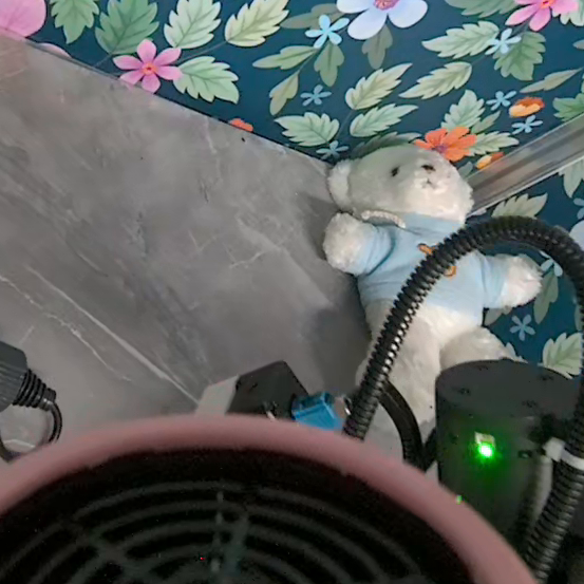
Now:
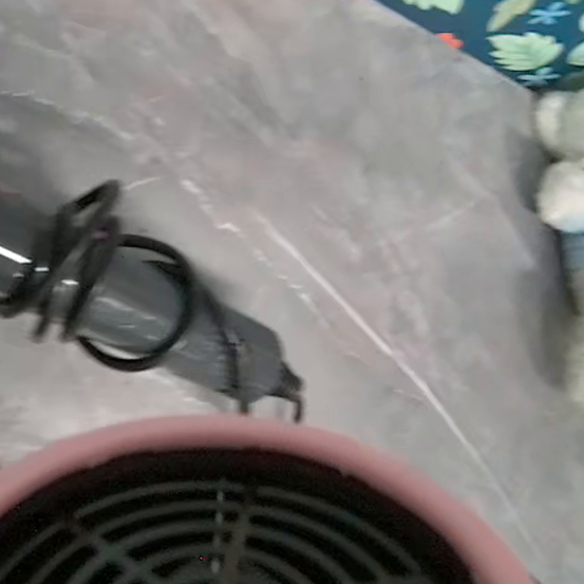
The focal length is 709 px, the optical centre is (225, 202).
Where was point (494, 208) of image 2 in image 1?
[284, 258]
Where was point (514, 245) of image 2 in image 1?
[307, 288]
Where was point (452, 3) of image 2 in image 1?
[231, 94]
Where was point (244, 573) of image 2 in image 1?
on the gripper
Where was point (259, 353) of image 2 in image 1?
out of view
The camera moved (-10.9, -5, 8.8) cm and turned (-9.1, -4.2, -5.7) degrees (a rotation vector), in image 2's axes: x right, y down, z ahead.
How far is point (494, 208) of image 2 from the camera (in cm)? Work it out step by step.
In image 1: (284, 258)
Lens distortion: small
Without the rotation = (284, 258) rotated by (9.1, 4.2, 5.7) degrees = (336, 154)
Shift in x = 336 - 494 = -158 px
Pixels from centre = 336 - 225 = 111 px
Depth = (focal length · move right - pixels from centre · move ahead) / shift = (709 · (-10.9) - 111 · 8.8) / (-158) = (-7728.1 - 976.8) / (-158) = -8704.9 / (-158) = 55.1 cm
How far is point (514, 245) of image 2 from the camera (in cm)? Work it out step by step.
In image 1: (307, 288)
Lens distortion: small
Without the rotation = (307, 288) rotated by (9.1, 4.2, 5.7) degrees = (356, 186)
Shift in x = 356 - 514 = -158 px
Pixels from centre = 356 - 225 = 131 px
Depth = (focal length · move right - pixels from centre · move ahead) / shift = (709 · (-10.9) - 131 · 8.8) / (-158) = (-7728.1 - 1152.8) / (-158) = -8880.9 / (-158) = 56.2 cm
